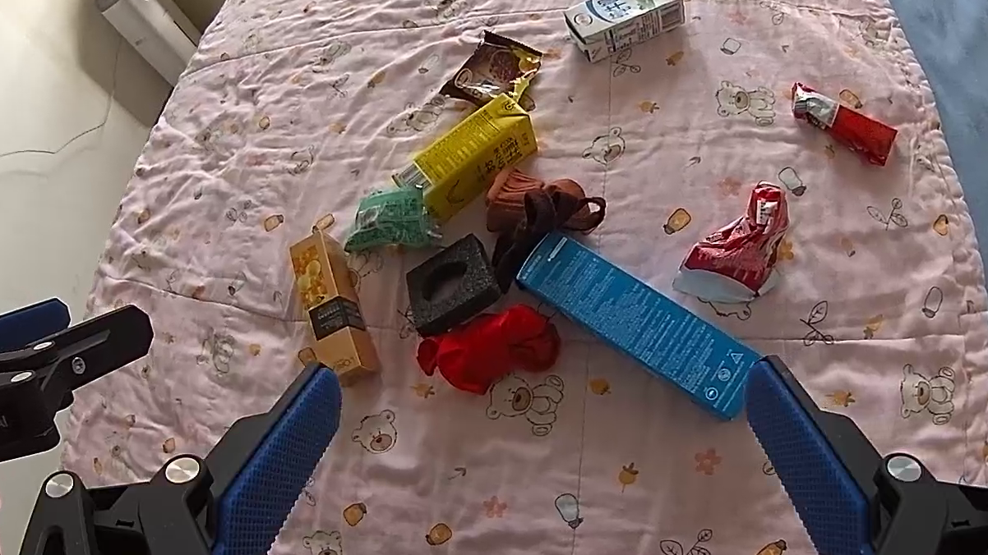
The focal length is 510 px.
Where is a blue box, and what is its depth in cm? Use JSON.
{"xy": [623, 310], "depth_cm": 32.3}
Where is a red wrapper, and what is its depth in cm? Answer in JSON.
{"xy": [847, 125], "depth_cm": 37.1}
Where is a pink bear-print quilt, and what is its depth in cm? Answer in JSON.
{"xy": [568, 544], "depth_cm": 30.1}
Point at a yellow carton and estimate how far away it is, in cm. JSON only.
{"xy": [454, 170], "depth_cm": 39.5}
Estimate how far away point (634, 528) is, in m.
0.30
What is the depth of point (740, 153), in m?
0.40
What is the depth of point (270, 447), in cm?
8.3
